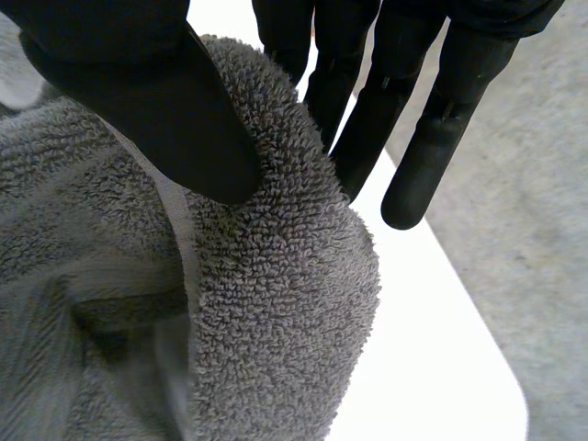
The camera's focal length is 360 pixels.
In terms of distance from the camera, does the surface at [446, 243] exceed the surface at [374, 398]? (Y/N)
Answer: Y
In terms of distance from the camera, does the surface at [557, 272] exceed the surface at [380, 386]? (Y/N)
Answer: Y
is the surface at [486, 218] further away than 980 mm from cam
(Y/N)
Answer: N
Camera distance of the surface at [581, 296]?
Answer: Roughly 561 mm
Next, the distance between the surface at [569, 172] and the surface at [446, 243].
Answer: Roughly 218 mm
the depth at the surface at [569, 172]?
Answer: Roughly 540 mm
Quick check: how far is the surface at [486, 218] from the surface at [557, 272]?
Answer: Roughly 133 mm
